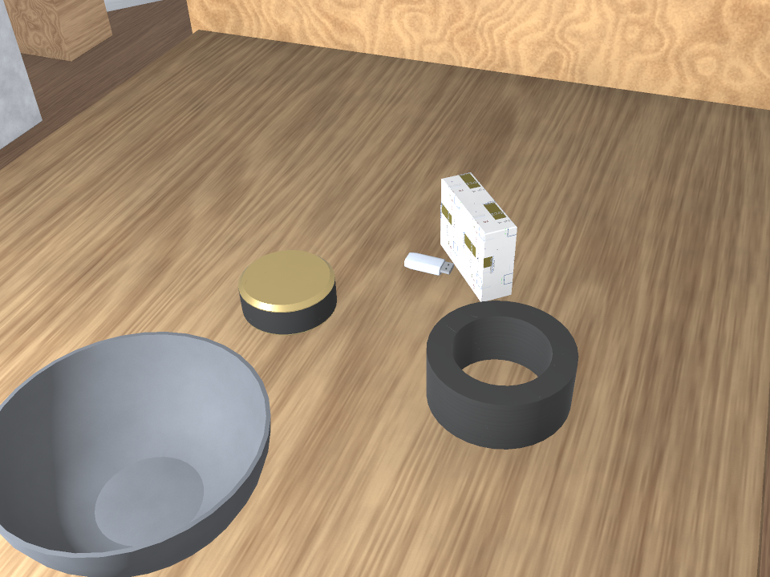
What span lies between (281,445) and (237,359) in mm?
82

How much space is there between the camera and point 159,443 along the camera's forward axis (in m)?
0.620

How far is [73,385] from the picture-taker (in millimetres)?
602

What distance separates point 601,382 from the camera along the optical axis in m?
0.664

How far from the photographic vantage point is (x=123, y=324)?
0.736 m

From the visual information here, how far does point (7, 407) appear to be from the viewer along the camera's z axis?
0.560 metres

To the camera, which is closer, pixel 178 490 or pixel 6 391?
pixel 178 490

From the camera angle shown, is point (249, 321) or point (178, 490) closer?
point (178, 490)

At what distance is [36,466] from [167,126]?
54.9 centimetres

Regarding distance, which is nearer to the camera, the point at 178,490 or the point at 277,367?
the point at 178,490

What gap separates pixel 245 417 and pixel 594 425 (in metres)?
0.263

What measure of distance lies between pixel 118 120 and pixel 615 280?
0.641m

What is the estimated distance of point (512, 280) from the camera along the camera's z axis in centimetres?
74.0

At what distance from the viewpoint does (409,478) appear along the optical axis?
0.598 meters

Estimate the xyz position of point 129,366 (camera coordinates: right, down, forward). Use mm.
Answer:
(-191, 58, 618)

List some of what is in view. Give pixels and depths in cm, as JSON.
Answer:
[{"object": "can", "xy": [288, 292], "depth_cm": 70.9}]

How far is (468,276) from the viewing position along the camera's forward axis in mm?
760

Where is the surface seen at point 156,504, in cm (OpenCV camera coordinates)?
(-16.1, 15.2, 58.2)
